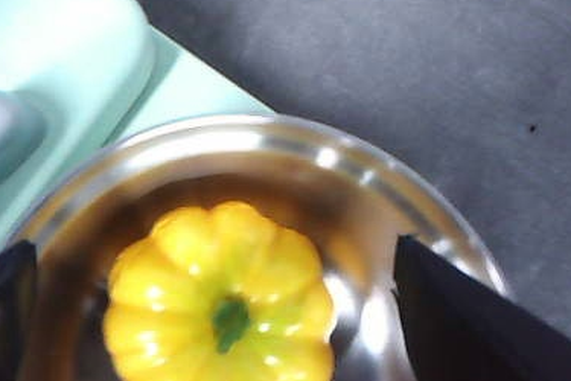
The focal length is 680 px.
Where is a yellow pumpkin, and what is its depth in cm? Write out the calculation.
Pixel: (220, 325)
Edges: (106, 340), (333, 314)
Size in pixels = sqrt((333 - 106)^2 + (340 - 314)^2) = 228 px
Physical size ≈ 7.4 cm
Depth = focal length * physical size / size in pixels = 680 * 7.4 / 228 = 22.1 cm
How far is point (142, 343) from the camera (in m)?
0.21
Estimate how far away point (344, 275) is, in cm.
24.1
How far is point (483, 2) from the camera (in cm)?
36.4
